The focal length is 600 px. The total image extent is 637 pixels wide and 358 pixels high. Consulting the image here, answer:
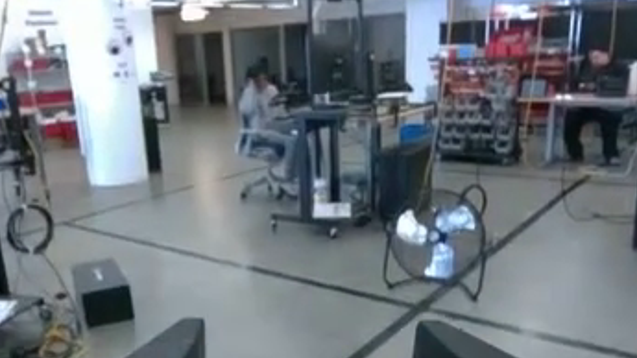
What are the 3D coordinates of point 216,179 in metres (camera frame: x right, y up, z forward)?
(-1.078, -0.015, 6.249)

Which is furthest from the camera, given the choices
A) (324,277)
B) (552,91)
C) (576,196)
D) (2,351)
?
(552,91)

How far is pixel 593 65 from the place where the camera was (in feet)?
18.949

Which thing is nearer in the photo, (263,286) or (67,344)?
(67,344)

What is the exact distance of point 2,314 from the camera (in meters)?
2.943

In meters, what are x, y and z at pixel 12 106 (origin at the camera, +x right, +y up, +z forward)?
(-1.609, 0.386, 3.034)

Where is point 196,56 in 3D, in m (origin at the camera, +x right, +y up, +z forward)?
(-1.232, 1.219, 6.035)

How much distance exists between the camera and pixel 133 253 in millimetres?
4154

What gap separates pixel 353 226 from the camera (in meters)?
4.717

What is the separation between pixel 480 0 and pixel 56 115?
421.3cm

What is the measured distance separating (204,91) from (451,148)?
253.4 cm

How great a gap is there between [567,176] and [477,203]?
1550mm

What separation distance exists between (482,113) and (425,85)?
64.5 centimetres

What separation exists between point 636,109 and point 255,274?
13.491 feet

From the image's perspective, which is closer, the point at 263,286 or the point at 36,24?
the point at 263,286

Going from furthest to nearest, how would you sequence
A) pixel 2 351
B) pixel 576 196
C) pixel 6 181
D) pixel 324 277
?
pixel 576 196
pixel 324 277
pixel 6 181
pixel 2 351

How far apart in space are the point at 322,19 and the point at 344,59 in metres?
0.337

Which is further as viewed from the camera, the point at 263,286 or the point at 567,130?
the point at 567,130

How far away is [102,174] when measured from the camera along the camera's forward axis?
576.8 centimetres

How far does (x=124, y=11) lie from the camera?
5.585 meters

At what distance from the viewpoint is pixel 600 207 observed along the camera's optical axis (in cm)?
507.6

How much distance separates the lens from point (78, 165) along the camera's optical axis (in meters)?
6.436

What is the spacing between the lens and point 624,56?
225.79 inches
